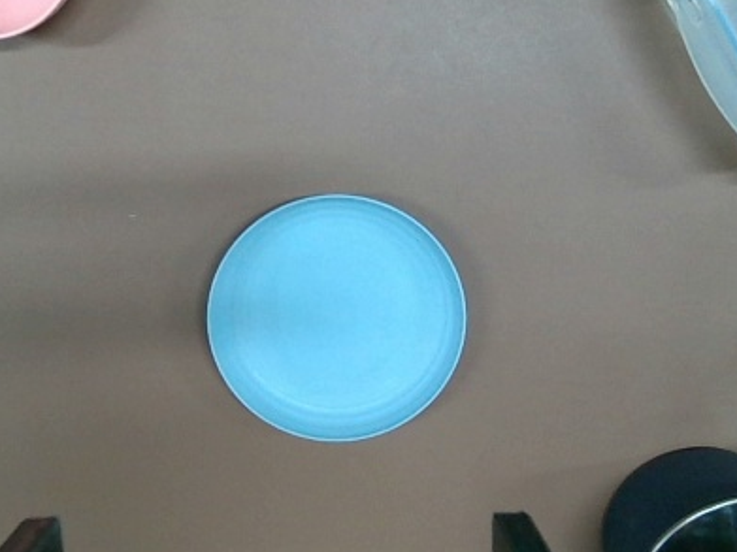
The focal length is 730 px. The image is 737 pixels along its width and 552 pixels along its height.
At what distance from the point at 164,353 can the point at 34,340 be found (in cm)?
10.8

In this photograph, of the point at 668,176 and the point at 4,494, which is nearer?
the point at 668,176

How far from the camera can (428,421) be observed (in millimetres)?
617

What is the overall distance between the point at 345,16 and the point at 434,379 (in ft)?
0.957

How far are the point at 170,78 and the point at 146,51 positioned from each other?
2.6cm

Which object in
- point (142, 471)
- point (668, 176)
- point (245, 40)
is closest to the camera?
point (245, 40)

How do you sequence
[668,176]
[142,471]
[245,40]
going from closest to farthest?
1. [245,40]
2. [668,176]
3. [142,471]

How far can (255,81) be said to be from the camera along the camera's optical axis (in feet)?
1.782

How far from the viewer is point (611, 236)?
0.584 meters

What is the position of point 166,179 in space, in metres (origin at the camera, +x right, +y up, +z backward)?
(-0.157, 0.075, -0.558)

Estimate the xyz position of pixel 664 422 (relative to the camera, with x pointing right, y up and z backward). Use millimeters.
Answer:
(247, -123, -625)

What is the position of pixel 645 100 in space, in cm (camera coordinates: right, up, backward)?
(20.9, 13.3, -55.9)

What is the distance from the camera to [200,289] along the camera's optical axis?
22.86 inches

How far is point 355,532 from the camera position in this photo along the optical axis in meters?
0.640

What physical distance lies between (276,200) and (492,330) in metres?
0.204

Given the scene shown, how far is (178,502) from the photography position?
0.625 m

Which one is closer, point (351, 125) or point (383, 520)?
point (351, 125)

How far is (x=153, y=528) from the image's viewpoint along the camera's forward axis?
0.630 meters

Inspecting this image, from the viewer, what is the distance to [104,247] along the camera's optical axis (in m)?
0.569

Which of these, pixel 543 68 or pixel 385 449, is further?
pixel 385 449

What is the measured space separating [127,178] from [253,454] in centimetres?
25.3

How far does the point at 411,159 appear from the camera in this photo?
563mm

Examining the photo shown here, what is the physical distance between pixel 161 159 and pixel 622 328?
392mm
